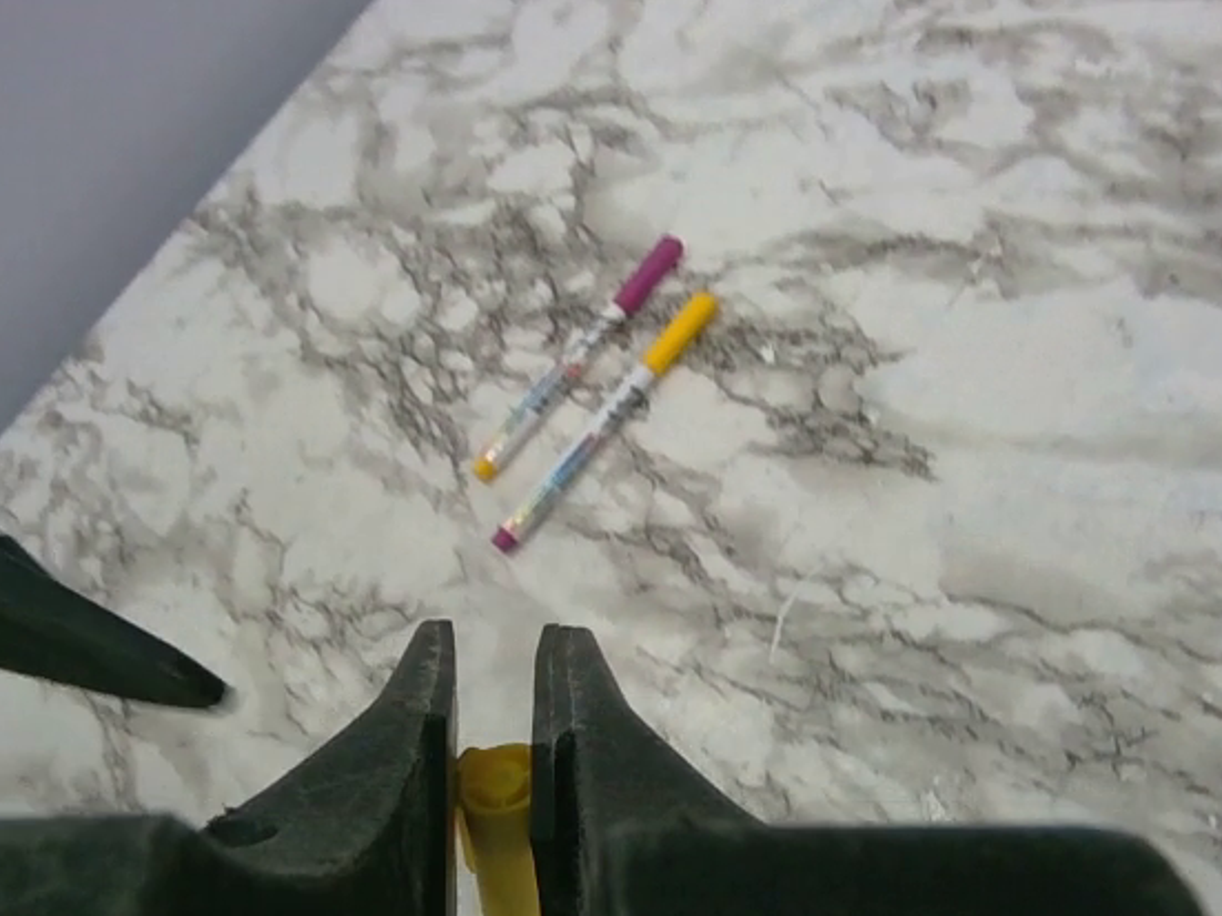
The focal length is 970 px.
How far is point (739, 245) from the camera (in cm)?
43.4
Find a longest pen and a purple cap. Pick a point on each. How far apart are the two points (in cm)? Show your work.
Longest pen: at (704, 307), depth: about 41.4 cm
Purple cap: at (664, 253), depth: about 43.8 cm
Offset in the image plane: about 3.3 cm
Depth offset = 43.8 - 41.4 = 2.4 cm
Total distance = sqrt(offset in the image plane^2 + depth offset^2) = sqrt(3.3^2 + 2.4^2) = 4.1 cm
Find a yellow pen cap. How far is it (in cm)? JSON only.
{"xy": [493, 768], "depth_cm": 13.5}
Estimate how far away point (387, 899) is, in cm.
6.6
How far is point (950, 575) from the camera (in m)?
0.324
